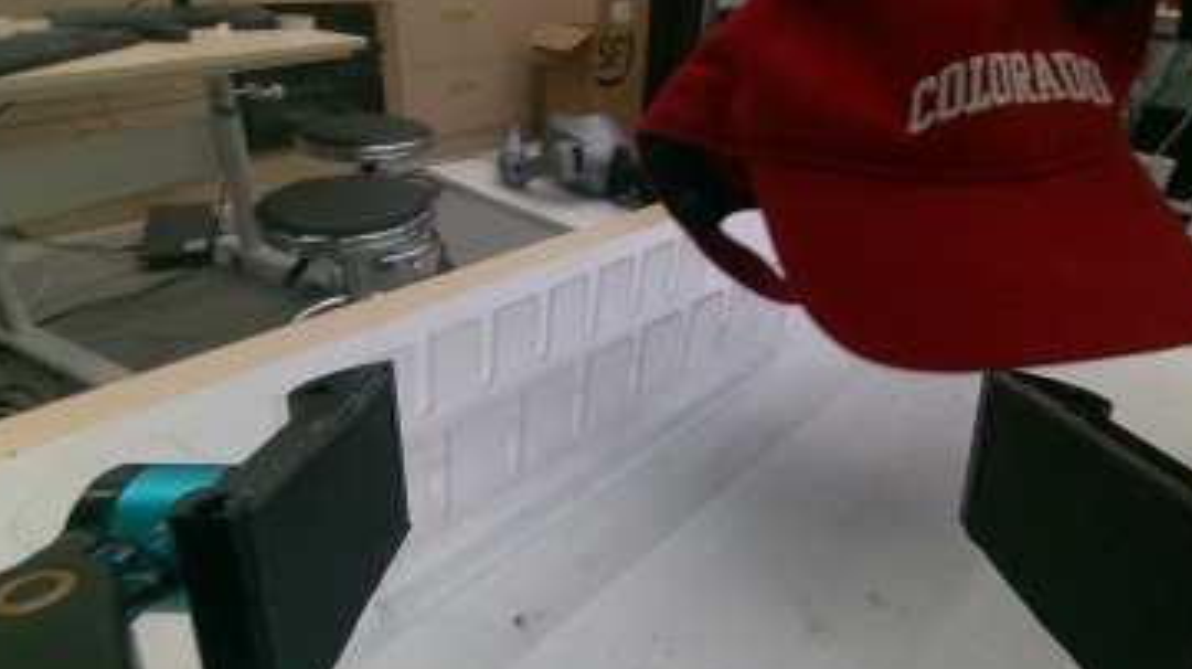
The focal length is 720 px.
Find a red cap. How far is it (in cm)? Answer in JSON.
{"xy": [892, 107], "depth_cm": 26.0}
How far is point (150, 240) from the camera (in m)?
2.083
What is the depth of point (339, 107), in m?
2.634
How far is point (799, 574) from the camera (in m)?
0.307
